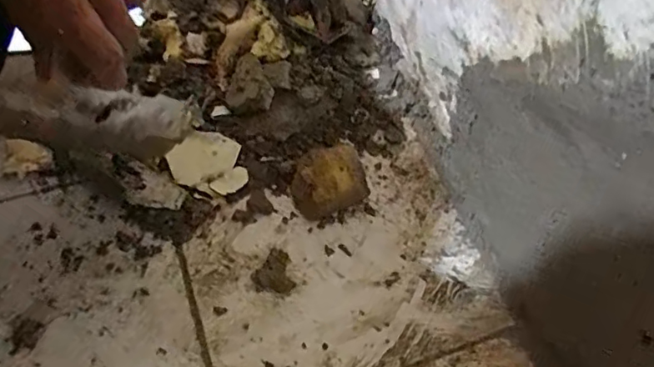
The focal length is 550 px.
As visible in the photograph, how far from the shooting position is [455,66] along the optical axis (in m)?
0.559

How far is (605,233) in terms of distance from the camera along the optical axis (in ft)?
1.399

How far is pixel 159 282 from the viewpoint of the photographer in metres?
0.555

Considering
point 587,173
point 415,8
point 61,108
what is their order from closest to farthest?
point 61,108
point 587,173
point 415,8

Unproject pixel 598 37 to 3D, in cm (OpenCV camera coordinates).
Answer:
(18.1, -9.7, 36.9)

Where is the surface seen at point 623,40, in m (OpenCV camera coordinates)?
(0.187, -0.090, 0.349)

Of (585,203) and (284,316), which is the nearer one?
(585,203)

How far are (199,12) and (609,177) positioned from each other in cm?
47.5

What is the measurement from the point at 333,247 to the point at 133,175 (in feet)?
0.723

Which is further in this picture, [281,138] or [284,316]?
[281,138]

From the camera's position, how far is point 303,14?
2.200 ft

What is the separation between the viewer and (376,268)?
0.577 m

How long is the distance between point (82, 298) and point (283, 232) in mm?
208

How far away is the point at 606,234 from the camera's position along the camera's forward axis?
16.79 inches

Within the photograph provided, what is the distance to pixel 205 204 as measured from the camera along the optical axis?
59.1 centimetres

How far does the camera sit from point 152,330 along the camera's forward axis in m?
0.531

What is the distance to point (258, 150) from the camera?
61.9 centimetres

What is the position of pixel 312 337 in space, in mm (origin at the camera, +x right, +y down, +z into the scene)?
(-14, 150, 541)

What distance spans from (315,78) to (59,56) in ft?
1.159

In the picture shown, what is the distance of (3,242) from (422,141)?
47.0 cm

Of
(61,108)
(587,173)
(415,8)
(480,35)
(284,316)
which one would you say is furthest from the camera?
(415,8)

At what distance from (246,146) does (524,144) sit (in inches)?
11.62
